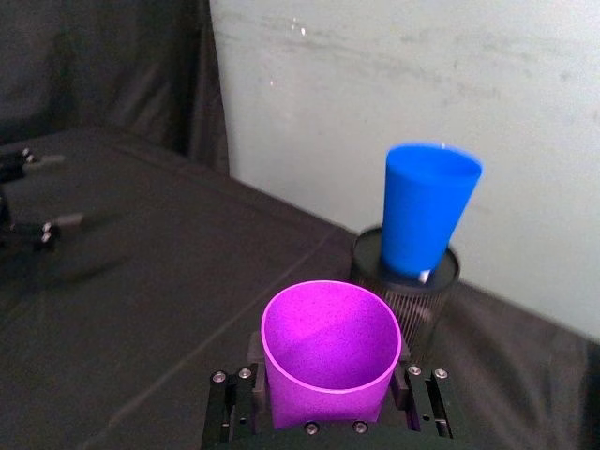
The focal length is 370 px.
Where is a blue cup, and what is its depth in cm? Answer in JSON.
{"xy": [413, 215], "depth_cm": 24.3}
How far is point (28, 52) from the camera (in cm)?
62.0
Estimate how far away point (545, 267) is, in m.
0.606
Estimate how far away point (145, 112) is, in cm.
80.4
